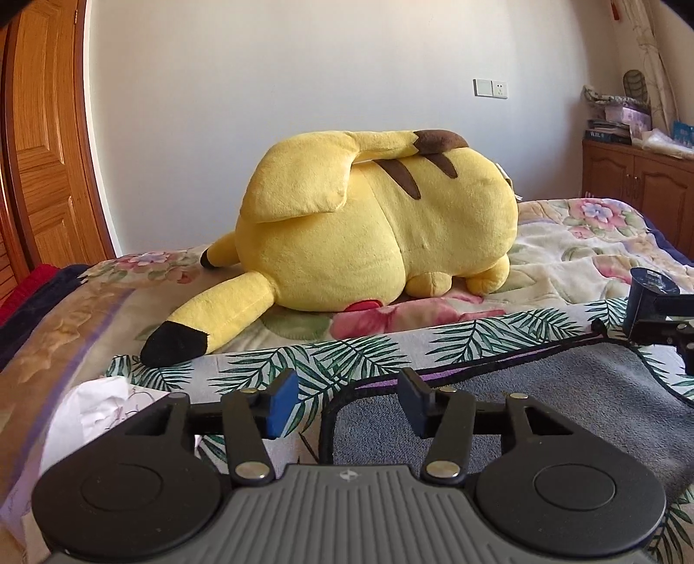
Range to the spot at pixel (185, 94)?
about 1025 mm
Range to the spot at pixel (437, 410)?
about 96 mm
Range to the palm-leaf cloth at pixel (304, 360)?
about 279 mm
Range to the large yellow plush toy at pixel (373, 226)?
about 355 mm
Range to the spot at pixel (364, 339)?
about 298 mm
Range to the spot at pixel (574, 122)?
about 1140 mm
